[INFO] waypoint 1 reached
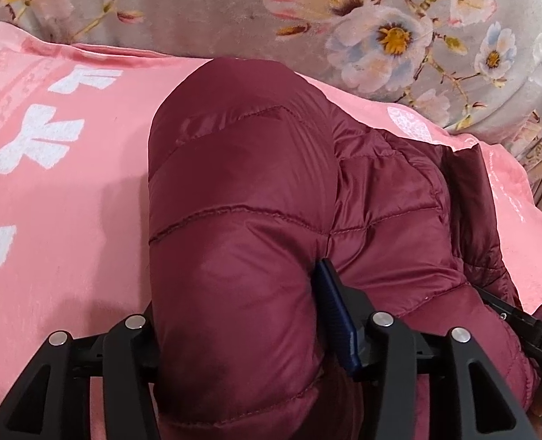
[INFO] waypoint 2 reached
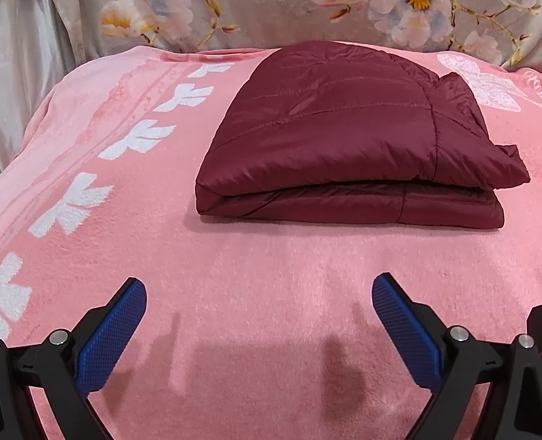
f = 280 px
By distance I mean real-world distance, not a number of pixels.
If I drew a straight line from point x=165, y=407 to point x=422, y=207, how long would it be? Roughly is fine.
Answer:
Straight line: 8 inches.
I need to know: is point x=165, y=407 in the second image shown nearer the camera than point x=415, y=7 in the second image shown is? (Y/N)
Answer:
Y
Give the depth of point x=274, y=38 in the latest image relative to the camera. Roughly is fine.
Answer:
About 21 inches.
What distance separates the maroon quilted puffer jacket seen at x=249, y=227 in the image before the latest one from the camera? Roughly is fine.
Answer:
3 inches.
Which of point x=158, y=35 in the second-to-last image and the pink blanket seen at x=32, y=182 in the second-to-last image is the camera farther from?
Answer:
Point x=158, y=35 in the second-to-last image, it's more distant.
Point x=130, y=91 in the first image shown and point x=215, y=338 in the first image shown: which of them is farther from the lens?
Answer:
Probably point x=130, y=91 in the first image shown.
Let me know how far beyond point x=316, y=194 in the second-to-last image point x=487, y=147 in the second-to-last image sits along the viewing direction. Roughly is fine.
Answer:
Just about 17 inches.
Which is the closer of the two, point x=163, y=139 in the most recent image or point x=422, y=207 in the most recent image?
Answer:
That would be point x=422, y=207 in the most recent image.
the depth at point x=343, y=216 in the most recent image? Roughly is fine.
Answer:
Close to 7 inches.
